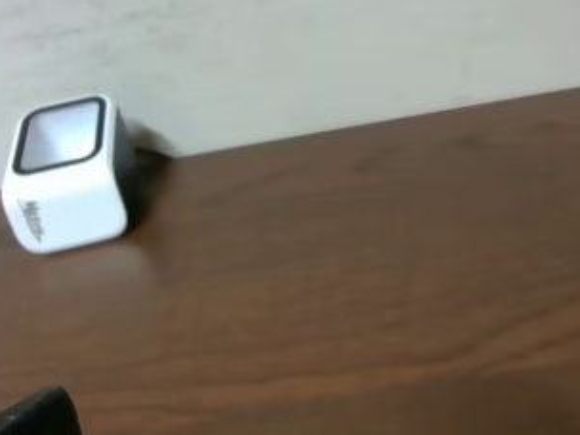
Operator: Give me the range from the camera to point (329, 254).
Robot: 42.9 cm
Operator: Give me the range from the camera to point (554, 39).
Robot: 54.1 cm
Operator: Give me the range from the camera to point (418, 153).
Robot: 52.0 cm
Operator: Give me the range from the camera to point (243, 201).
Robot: 52.3 cm
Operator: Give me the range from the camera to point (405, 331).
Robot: 34.6 cm
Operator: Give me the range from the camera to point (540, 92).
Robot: 56.7 cm
